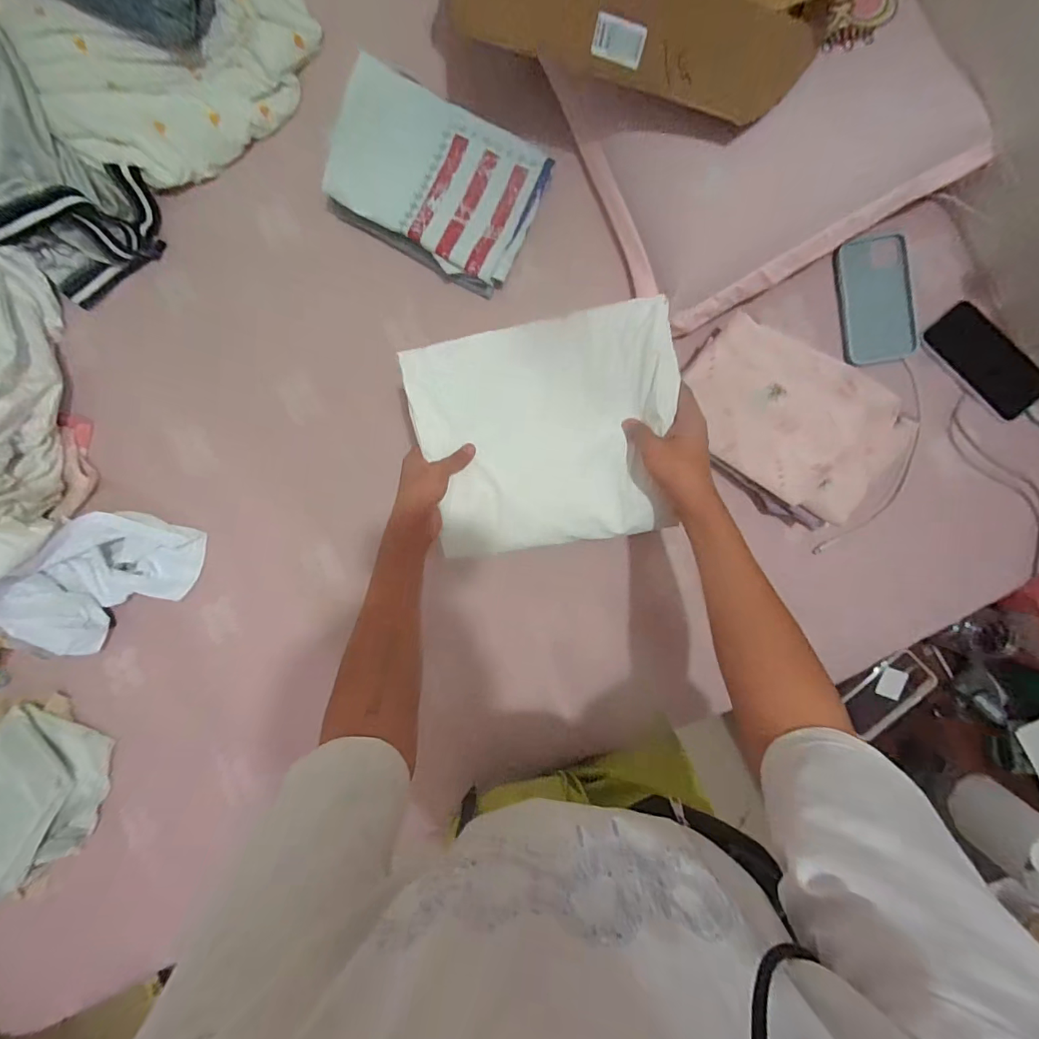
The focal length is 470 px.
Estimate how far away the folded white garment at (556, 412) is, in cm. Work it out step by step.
Edge pixels: (414, 437), (681, 379)
True span ≈ 30.1 cm
Span in the image = √((681 − 414)² + (437 − 379)²) = 273 px
Depth = focal length × true span ÷ span in the image = 470 × 30.1 ÷ 273 = 51.8 cm
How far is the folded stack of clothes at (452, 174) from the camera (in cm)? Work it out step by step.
Edge pixels: (335, 121), (530, 228)
True span ≈ 28.7 cm
Span in the image = √((530 − 335)² + (228 − 121)²) = 222 px
Depth = focal length × true span ÷ span in the image = 470 × 28.7 ÷ 222 = 60.8 cm
